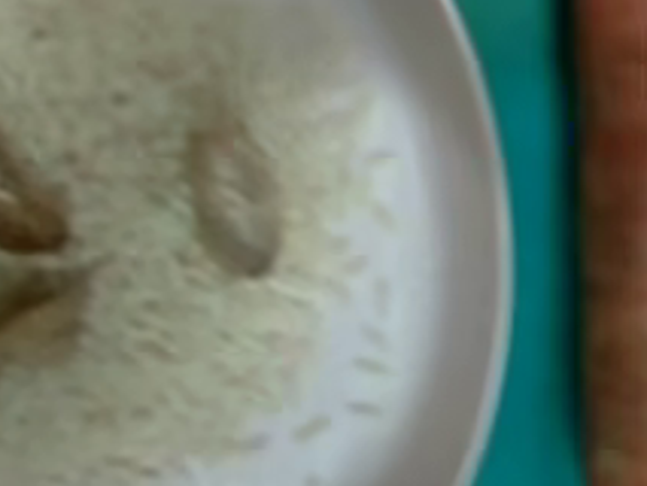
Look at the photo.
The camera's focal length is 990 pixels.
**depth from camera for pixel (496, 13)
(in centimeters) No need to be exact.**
I'd say 16 cm.

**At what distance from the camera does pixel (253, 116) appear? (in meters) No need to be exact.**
Roughly 0.16 m.

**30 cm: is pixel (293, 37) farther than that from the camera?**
no

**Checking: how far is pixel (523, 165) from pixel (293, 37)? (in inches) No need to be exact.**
Just about 2 in.

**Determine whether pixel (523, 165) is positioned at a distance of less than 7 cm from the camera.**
no

